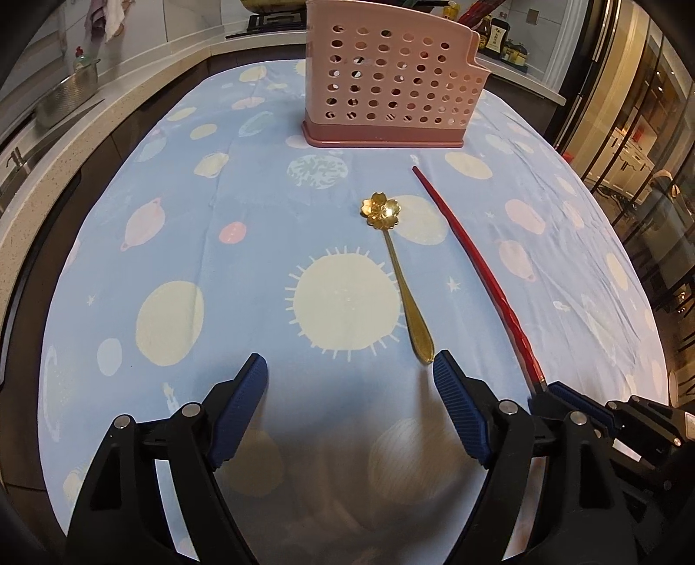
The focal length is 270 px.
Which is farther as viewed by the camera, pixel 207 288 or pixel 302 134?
pixel 302 134

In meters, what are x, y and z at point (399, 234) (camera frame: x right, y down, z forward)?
(0.036, -0.033, 0.182)

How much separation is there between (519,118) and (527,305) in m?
0.497

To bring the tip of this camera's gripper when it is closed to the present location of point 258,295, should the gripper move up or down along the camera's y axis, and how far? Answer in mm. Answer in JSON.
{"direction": "up", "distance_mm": 27}

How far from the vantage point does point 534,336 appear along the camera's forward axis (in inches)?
5.86

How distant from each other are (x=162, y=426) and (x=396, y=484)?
106 mm

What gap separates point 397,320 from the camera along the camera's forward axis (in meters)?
0.148

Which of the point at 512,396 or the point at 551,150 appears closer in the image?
the point at 512,396

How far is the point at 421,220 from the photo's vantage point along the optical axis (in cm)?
19.1

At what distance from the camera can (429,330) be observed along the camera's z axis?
0.146 meters

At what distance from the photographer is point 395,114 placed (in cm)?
21.7

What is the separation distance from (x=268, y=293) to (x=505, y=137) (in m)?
0.400

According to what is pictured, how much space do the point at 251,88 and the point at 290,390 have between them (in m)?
0.426

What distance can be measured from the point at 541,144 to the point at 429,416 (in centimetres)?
50.3

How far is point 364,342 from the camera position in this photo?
140 mm

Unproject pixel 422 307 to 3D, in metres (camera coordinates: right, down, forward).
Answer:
(0.044, 0.015, 0.153)

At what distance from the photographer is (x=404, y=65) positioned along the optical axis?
6.78 inches

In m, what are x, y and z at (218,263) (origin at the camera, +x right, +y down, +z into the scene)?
(-0.083, -0.012, 0.156)

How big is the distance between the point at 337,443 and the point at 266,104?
36.8cm

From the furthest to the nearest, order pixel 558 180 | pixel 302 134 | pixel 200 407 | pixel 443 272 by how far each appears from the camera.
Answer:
1. pixel 558 180
2. pixel 302 134
3. pixel 443 272
4. pixel 200 407

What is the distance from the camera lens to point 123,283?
0.459ft

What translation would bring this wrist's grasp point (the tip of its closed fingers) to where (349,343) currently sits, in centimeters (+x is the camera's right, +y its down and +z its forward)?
(0.1, -0.3, 0.8)

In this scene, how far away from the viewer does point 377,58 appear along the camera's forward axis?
16.3 cm

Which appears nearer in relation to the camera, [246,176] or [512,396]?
[512,396]

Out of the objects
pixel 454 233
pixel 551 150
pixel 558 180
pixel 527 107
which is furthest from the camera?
pixel 527 107

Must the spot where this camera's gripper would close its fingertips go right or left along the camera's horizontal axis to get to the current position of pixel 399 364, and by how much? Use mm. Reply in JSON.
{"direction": "right", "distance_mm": 27}

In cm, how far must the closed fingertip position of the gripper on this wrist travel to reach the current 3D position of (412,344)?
3.7
